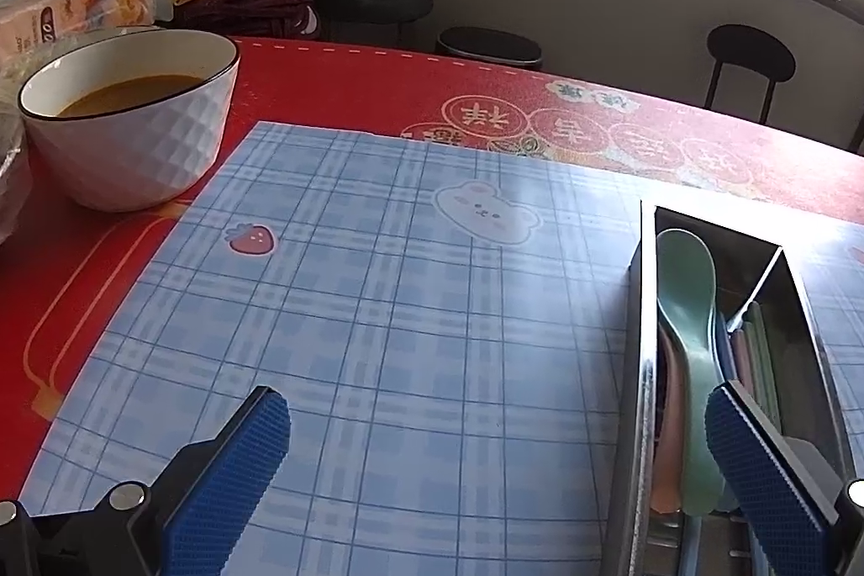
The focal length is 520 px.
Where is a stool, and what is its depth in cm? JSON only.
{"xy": [490, 45], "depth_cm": 105.6}
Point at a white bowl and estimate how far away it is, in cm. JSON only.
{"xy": [130, 160], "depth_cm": 21.8}
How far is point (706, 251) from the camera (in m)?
0.252
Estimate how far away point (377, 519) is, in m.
0.153
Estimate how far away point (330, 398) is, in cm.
18.9
